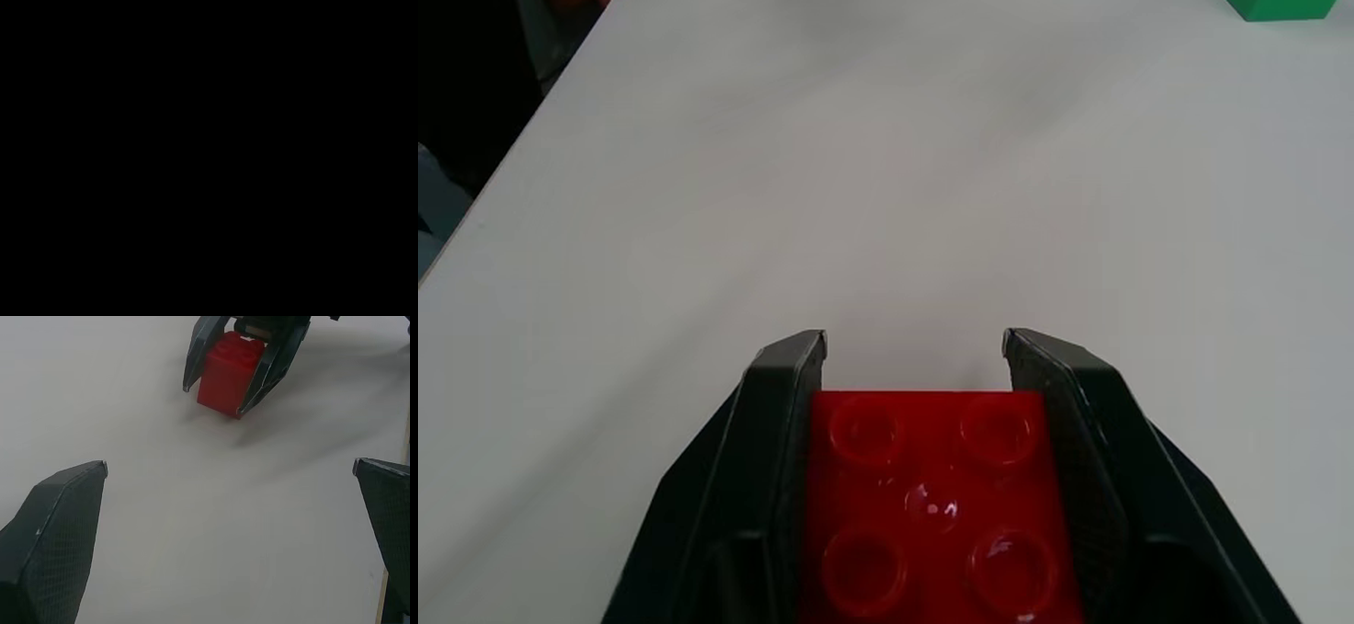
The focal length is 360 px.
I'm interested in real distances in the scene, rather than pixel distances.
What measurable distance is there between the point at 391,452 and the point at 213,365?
0.123m

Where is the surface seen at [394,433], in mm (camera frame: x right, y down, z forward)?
(125, -24, 241)

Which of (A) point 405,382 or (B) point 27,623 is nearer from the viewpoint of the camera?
(B) point 27,623

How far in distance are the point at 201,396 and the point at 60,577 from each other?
0.560 ft

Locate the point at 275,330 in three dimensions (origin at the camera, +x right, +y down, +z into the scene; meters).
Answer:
(0.043, -0.085, 0.215)

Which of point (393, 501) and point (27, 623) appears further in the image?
point (393, 501)

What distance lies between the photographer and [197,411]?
223mm

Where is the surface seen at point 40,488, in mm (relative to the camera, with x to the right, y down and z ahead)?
(-34, 4, 73)

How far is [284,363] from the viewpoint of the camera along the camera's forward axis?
0.689 ft

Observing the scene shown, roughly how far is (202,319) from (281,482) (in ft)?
0.361

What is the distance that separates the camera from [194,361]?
0.686ft

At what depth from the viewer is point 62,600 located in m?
0.070

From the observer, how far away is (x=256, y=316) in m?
0.219

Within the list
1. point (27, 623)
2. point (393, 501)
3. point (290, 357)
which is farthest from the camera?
point (290, 357)

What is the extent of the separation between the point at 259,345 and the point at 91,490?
166 mm

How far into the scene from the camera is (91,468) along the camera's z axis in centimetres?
9.1

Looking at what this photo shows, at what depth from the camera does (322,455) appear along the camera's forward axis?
0.705 feet

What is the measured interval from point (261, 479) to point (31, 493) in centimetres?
13.9

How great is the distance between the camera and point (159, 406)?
8.63 inches

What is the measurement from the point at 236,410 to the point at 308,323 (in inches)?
2.92

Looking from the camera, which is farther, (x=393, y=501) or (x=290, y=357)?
(x=290, y=357)

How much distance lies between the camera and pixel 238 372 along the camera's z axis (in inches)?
8.17

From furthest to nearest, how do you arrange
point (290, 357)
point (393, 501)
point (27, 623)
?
point (290, 357) → point (393, 501) → point (27, 623)
